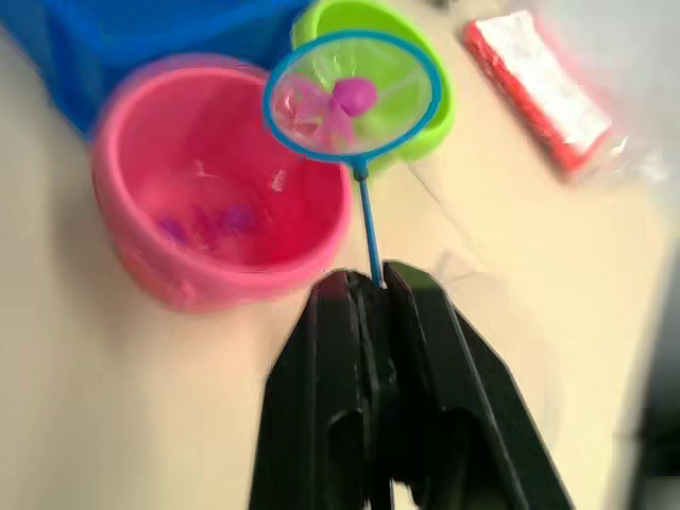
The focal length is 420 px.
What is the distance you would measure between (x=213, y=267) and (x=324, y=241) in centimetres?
5.3

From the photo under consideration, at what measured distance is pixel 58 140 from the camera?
0.767 ft

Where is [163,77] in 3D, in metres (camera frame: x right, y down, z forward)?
(-0.073, -0.071, 0.170)

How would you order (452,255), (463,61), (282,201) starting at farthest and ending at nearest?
(463,61) → (452,255) → (282,201)

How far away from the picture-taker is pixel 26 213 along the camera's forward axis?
21.4cm

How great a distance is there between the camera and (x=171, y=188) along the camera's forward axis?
9.10 inches

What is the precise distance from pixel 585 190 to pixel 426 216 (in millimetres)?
262

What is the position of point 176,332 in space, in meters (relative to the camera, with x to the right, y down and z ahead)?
(-0.089, 0.044, 0.225)

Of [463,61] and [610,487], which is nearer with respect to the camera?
[610,487]

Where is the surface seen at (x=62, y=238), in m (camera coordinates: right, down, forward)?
(-0.146, -0.007, 0.217)

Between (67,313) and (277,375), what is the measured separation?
190mm

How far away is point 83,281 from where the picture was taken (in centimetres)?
21.4

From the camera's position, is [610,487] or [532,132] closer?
[610,487]

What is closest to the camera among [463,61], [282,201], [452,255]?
[282,201]

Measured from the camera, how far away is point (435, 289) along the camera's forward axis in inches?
2.90

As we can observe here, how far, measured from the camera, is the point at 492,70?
0.49 meters

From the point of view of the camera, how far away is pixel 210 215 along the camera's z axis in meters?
0.24

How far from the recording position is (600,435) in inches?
13.81

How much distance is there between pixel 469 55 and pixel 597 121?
0.627 ft

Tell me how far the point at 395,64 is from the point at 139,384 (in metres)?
0.20

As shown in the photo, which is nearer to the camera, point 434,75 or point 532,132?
point 434,75

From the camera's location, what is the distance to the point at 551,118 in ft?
1.58

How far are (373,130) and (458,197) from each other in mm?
232
